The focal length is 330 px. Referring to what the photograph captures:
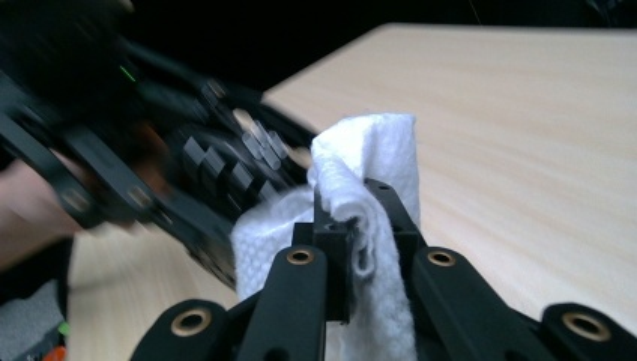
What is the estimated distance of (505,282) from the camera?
0.624 feet

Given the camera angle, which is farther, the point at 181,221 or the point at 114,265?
the point at 114,265

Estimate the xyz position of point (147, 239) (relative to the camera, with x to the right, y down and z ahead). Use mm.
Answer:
(-174, 61, 333)

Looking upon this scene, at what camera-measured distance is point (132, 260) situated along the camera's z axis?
1.034 feet

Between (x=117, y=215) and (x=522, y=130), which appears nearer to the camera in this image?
(x=117, y=215)

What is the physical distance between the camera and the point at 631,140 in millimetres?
237

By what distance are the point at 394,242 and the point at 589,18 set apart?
1.533 m

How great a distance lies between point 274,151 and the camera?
14.3 centimetres

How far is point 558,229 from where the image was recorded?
0.204 m

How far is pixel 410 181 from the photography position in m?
0.117

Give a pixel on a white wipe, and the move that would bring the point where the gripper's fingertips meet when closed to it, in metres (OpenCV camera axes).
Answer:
[368,203], offset (0.003, -0.001, -0.035)

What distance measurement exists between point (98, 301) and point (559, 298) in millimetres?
346

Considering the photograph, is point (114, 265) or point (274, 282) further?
point (114, 265)

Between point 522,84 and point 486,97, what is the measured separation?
3.8cm

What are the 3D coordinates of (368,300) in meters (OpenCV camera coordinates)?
(0.011, 0.027, 0.073)

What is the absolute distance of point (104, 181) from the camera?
0.133 metres

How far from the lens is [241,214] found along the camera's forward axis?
0.434ft

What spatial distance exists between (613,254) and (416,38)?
0.428 metres
